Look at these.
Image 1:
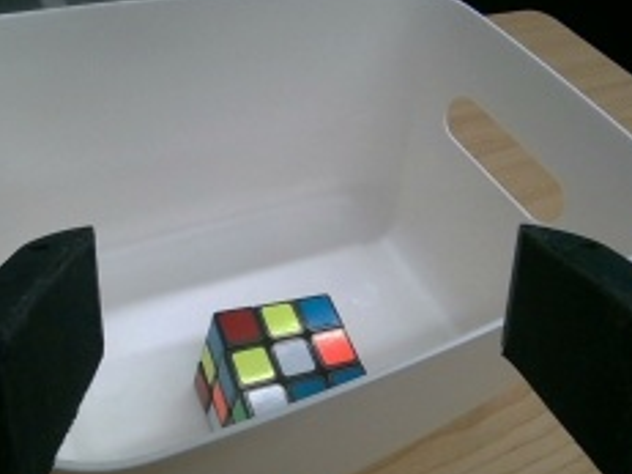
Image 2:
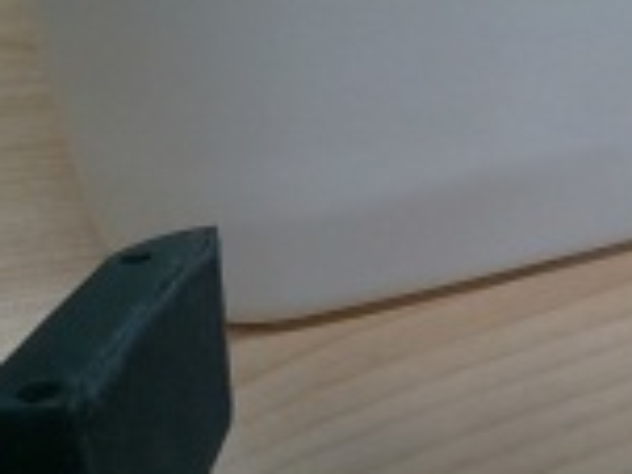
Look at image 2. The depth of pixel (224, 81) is 5.0 inches.
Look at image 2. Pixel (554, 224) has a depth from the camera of 7.1 inches.
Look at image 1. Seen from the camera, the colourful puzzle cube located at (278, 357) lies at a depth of 9.5 inches.
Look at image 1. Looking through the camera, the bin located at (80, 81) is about 9.6 inches away.
